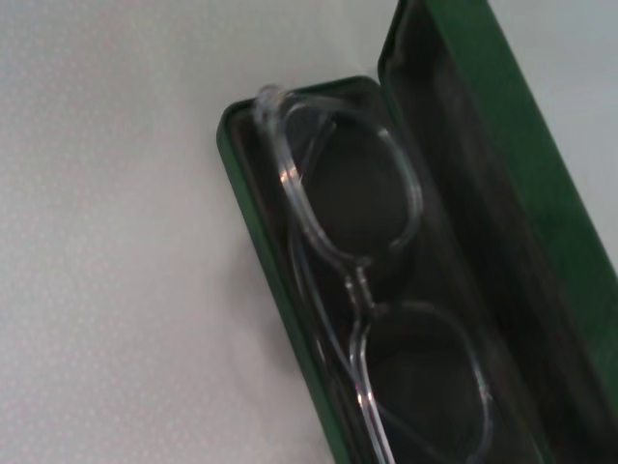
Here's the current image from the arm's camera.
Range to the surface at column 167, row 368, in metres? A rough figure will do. Estimated at 0.19 m.
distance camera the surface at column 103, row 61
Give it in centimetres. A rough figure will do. The depth is 21 cm.
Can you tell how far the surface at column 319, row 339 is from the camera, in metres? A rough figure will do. Somewhere near 0.19 m.
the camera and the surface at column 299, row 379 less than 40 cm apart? yes
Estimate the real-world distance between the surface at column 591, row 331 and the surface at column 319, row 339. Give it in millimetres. 78 mm
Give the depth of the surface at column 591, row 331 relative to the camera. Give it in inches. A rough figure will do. Looks like 6 in.
